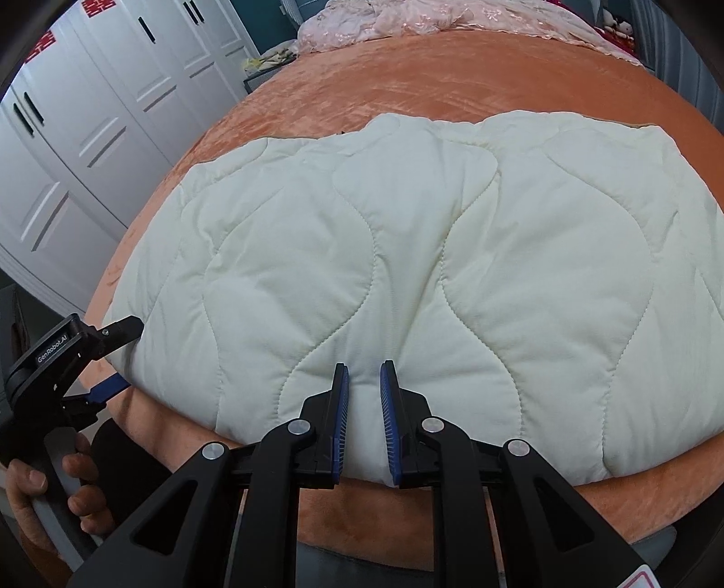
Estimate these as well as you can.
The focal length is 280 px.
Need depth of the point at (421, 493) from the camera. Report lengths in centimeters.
About 11.8 cm
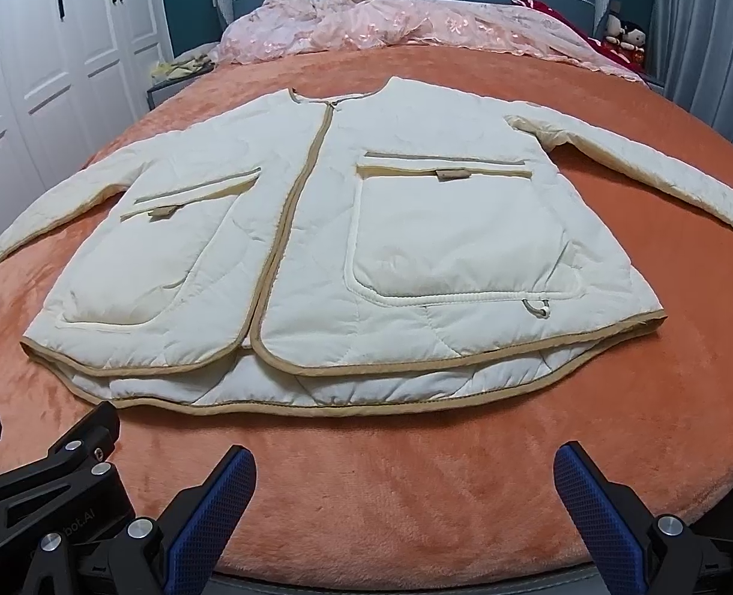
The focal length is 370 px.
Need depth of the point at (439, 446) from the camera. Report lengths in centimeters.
About 17.2 cm
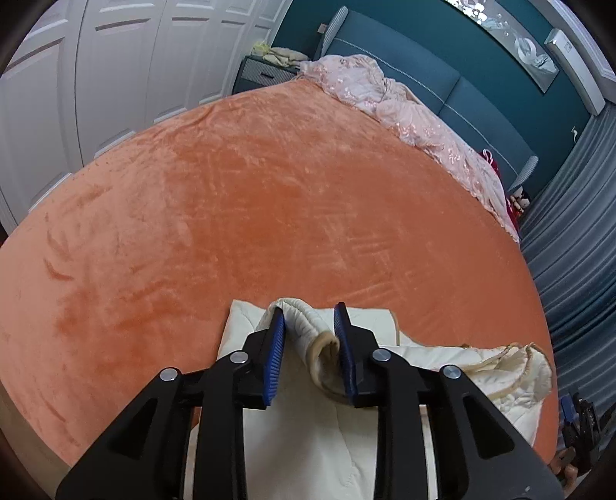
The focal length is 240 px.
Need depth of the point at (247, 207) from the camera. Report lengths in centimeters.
About 32.5 cm
